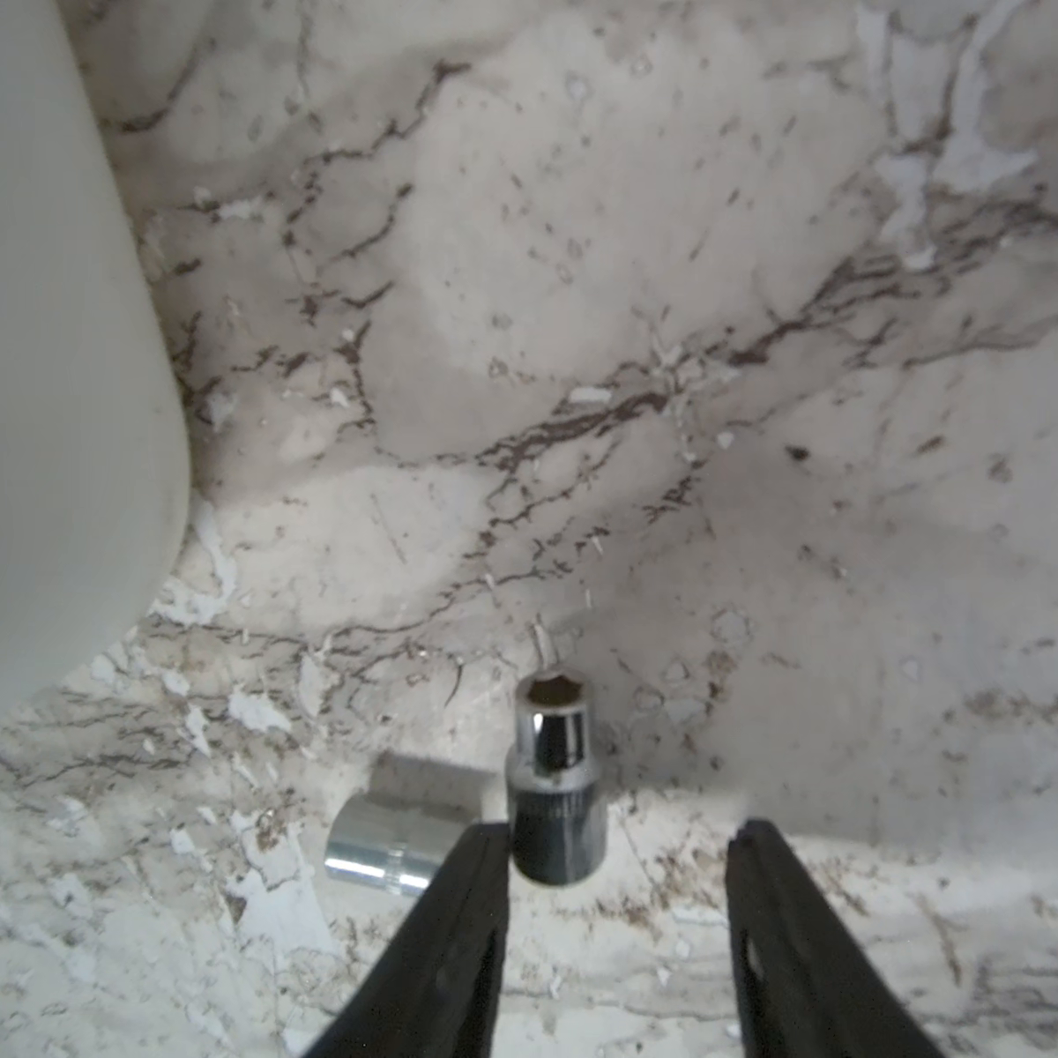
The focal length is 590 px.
Input: where is the dark-based socket near [558, 795] relative to the chrome socket near [395, 839] in camera left/right, up/down, forward/back terms? Answer in millimeters. Count right and down and forward as positive. Return JSON.
Output: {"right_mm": 29, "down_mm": -11, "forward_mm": -9}
Input: Is the width of the dark-based socket near [558, 795] small enough for fingers that open to 30 mm? Return JSON.
Output: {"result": true}
